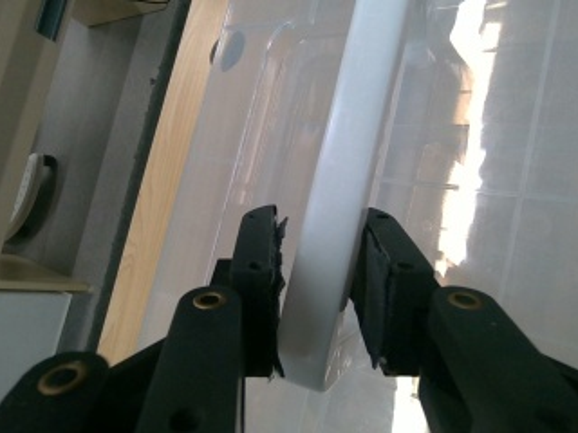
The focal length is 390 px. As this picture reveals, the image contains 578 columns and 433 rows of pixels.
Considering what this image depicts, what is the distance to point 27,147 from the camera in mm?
1196

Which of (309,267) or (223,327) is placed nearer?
(223,327)

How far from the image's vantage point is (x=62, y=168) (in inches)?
65.76

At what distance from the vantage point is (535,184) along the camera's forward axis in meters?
0.263

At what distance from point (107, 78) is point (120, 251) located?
30.46 inches

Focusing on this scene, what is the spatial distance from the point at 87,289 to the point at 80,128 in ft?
2.352

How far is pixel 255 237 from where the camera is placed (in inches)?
3.84

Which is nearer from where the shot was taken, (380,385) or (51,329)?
(380,385)

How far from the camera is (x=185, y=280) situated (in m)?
0.398

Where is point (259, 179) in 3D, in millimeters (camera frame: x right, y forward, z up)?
(-29, 374, 35)

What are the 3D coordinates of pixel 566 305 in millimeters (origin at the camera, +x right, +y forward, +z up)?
(169, 243, -55)

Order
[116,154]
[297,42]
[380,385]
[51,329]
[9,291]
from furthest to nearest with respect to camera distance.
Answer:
[116,154], [51,329], [9,291], [297,42], [380,385]

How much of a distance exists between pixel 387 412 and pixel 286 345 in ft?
0.756

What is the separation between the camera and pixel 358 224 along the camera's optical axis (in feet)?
0.303

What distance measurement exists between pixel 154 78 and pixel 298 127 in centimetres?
130.3

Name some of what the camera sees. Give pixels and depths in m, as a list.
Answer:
- white handle (344, 206): 0.093 m

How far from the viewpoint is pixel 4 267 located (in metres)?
1.380

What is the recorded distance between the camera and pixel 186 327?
6.7cm
